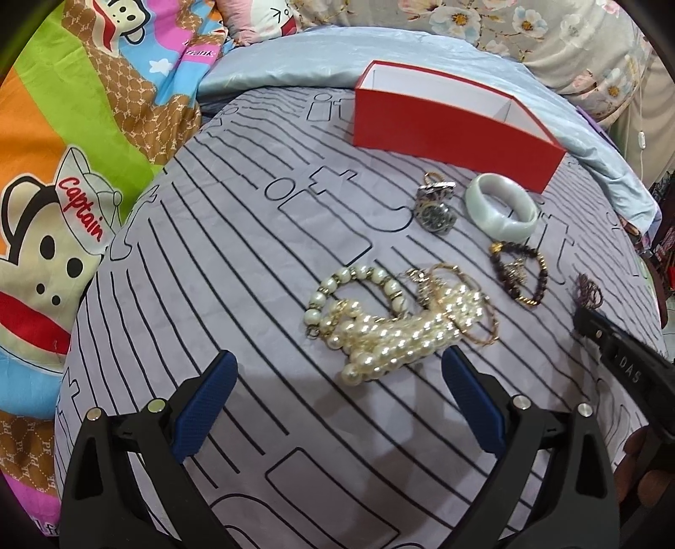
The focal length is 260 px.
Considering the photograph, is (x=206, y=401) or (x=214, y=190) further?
(x=214, y=190)

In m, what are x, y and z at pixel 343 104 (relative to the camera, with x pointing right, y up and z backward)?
(0.008, 0.241, -0.311)

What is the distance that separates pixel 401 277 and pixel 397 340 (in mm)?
57

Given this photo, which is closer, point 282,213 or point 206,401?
point 206,401

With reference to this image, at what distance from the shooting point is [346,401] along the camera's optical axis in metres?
0.126

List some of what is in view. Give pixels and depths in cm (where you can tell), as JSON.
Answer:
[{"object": "open red box", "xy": [447, 122], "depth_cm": 19.5}, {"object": "striped grey bedcover", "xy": [253, 253], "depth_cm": 17.2}, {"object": "thin gold bangle", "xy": [472, 304]}, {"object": "metal watch", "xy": [434, 207], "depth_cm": 17.9}, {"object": "pale jade bangle", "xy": [502, 207]}, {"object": "cartoon-print quilt", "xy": [63, 169]}]

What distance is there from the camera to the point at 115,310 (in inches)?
5.66

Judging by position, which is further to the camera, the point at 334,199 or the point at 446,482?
the point at 334,199

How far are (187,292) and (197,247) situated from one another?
0.038m

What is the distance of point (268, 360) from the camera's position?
13.7 centimetres

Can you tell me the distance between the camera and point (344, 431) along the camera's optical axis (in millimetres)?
117

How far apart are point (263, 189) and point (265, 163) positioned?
40mm

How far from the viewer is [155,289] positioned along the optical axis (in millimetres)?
155

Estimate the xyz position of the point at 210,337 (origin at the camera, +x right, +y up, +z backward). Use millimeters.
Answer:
(-77, -38, -141)

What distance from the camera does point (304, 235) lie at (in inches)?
7.11

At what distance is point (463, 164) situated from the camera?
23.0 cm

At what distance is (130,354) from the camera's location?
128mm

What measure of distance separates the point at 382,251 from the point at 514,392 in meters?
0.131
